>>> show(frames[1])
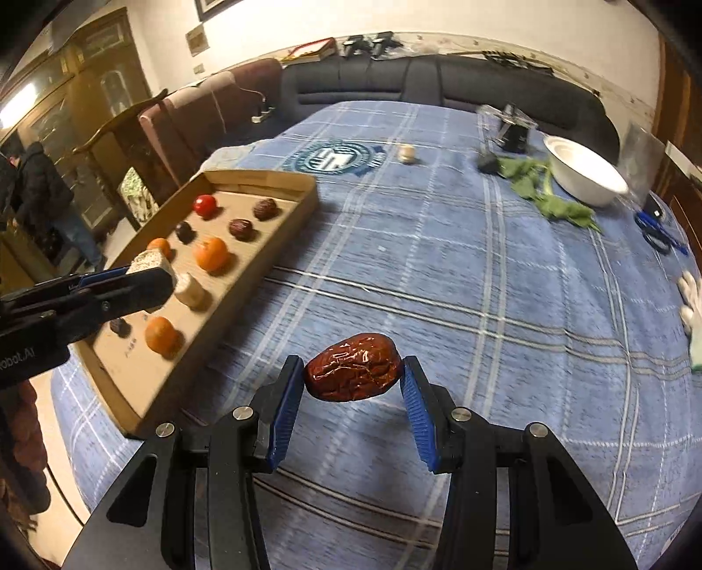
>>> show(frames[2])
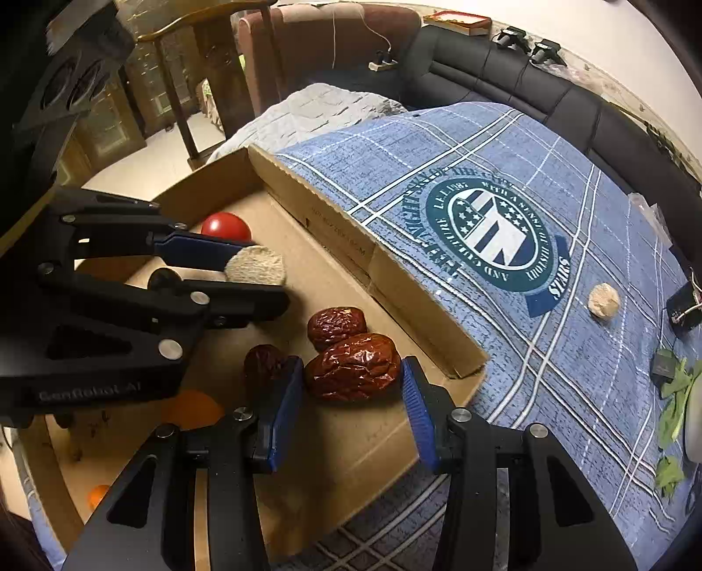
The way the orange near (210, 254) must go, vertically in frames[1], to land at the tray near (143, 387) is down.
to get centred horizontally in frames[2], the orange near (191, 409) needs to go right.
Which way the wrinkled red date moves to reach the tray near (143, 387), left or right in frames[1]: left.
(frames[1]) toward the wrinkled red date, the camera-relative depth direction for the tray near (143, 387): closer
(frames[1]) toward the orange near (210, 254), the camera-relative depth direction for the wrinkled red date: farther
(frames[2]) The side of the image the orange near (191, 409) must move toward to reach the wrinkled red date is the right.
